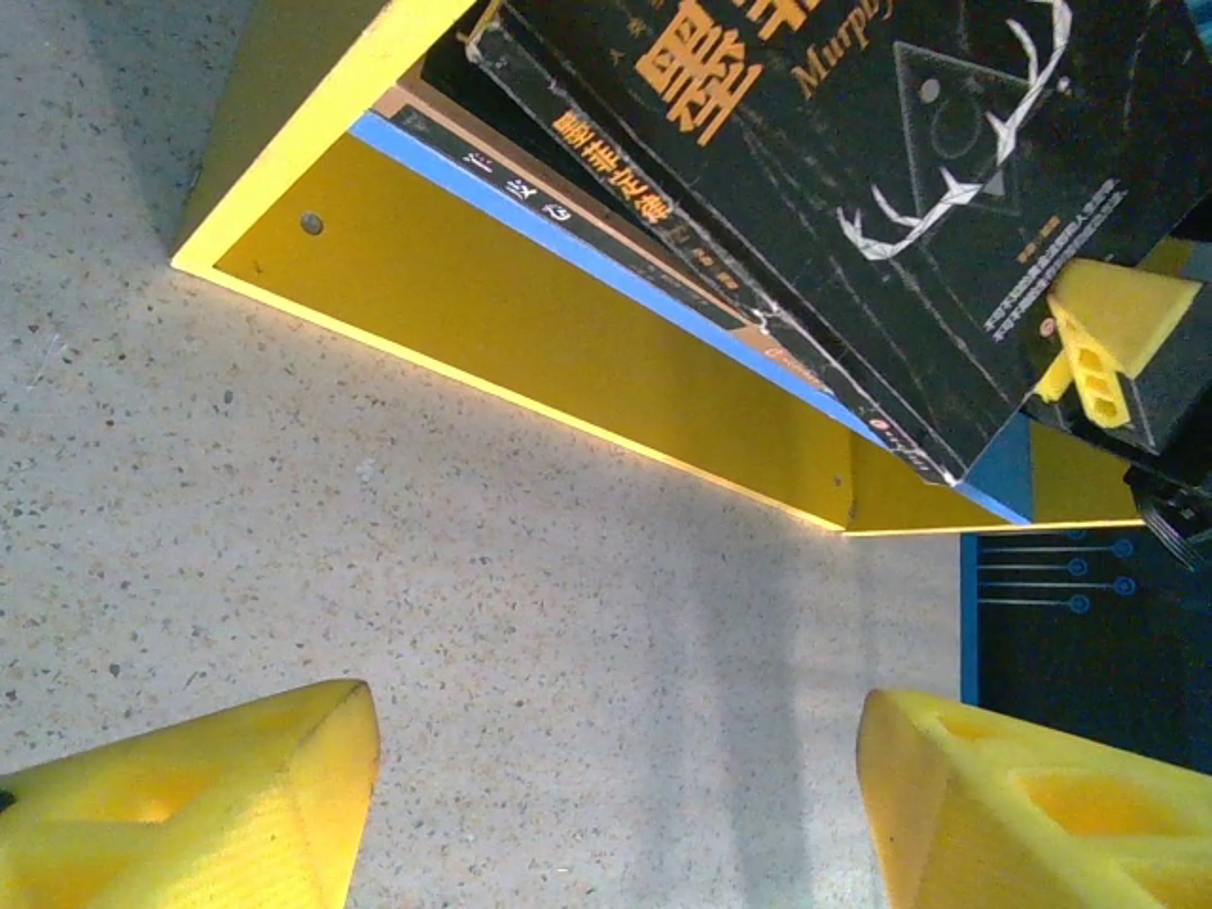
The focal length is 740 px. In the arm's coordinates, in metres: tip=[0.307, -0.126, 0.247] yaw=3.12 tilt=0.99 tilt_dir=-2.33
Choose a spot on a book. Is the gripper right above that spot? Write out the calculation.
Book: at (898, 165)
Where the gripper would land: (139, 638)
Offset right in the image ≈ 0.123 m
Offset up in the image ≈ 0.138 m
Image right, in the arm's axes = (cos(yaw), sin(yaw)) = (cos(3.12), sin(3.12)) = (-1.000, 0.022)
Image up, in the arm's axes = (-sin(yaw), cos(yaw)) = (-0.022, -1.000)
Move = offset right × image right + offset up × image up = 0.123 × (-1.000, 0.022) + 0.138 × (-0.022, -1.000) = (-0.126, -0.135) m
Goal = tip + move = (0.307, -0.126) + (-0.126, -0.135) = (0.181, -0.261) m
Distance to move = √((-0.126)² + (-0.135)²) = 0.185 m
Lined up (within 0.02 m)? 0.185 ≥ 0.02, so no
